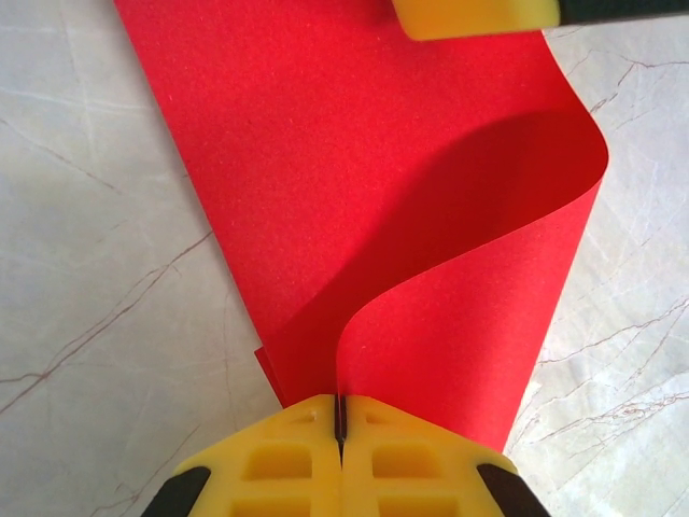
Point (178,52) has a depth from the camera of 73 mm.
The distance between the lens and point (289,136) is 83 mm.
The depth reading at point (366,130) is 90 mm.
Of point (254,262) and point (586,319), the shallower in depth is point (254,262).
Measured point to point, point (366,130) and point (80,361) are 71 mm apart.
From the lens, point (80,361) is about 74 mm away.
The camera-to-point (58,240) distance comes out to 71 mm.
